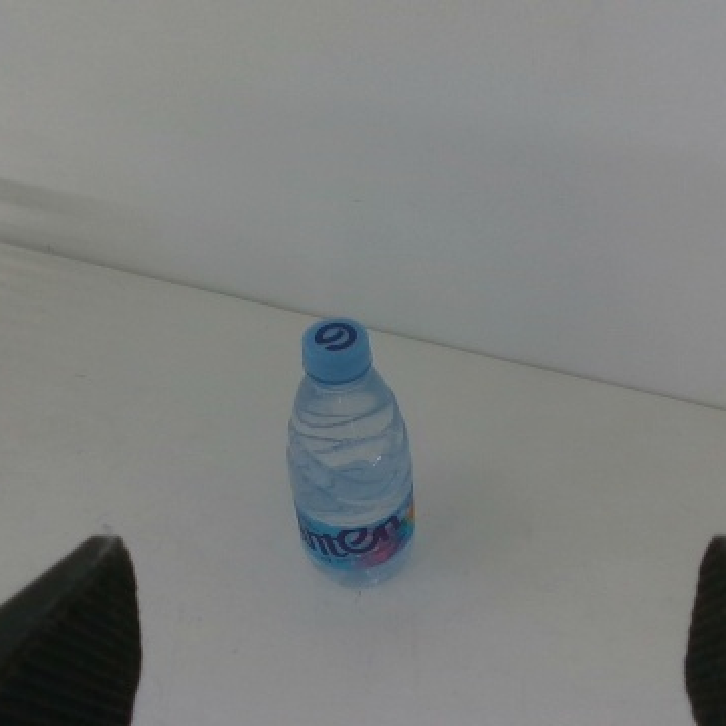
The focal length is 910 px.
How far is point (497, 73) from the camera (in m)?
0.514
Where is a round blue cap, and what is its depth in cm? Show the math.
Position in the image: (335, 359)
Opposite edges: (303, 351), (370, 351)
Span in the image = 370 - 303 = 67 px
Real span ≈ 3.1 cm
Distance = focal length × real span / span in the image = 910 × 3.1 / 67 = 42.1 cm
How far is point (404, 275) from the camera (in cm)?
65.2
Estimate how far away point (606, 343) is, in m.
0.619
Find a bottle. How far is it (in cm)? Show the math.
Position in the image: (349, 440)
Opposite edges: (290, 459), (408, 444)
Span in the image = √((408 - 290)² + (459 - 444)²) = 119 px
Real span ≈ 6.0 cm
Distance = focal length × real span / span in the image = 910 × 6.0 / 119 = 45.9 cm
